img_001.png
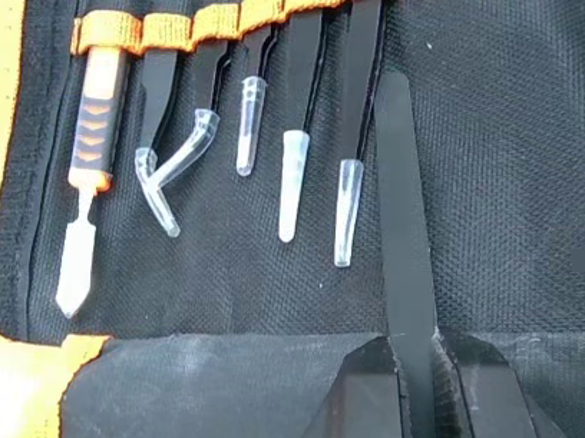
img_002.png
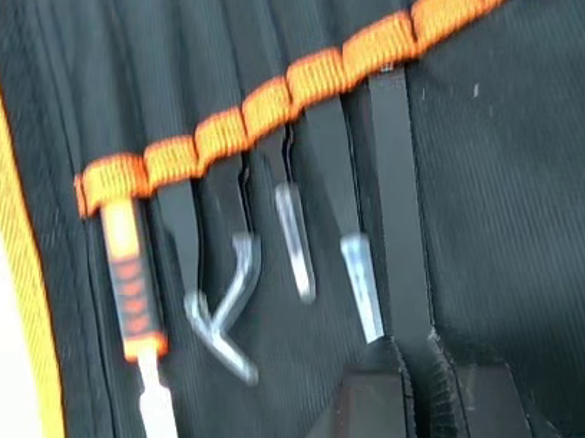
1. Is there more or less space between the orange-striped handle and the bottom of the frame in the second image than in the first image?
less
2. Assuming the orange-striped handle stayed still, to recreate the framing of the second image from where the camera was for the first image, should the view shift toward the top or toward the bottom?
toward the top
